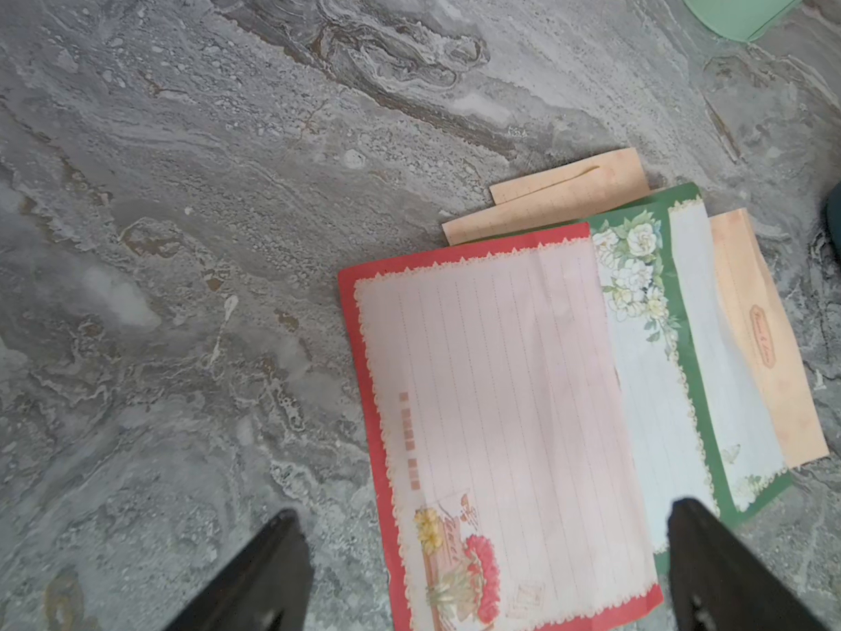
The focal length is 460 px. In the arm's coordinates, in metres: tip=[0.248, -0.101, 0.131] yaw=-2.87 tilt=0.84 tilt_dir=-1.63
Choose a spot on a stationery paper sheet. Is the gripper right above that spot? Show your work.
Stationery paper sheet: at (516, 540)
Where the gripper would land: (396, 468)
Gap right in the picture ≈ 0.057 m
Gap up in the picture ≈ -0.030 m
Picture right, in the arm's axes = (cos(yaw), sin(yaw)) = (cos(-2.87), sin(-2.87)) = (-0.963, -0.268)
Picture up, in the arm's axes = (-sin(yaw), cos(yaw)) = (0.268, -0.963)
Move = gap right × picture right + gap up × picture up = 0.057 × (-0.963, -0.268) + (-0.030) × (0.268, -0.963) = (-0.063, 0.014) m
Target = tip + move = (0.248, -0.101) + (-0.063, 0.014) = (0.185, -0.087) m
Length of the move = √((-0.063)² + 0.014²) = 0.065 m
Lined up (within 0.02 m)? 0.065 ≥ 0.02, so no
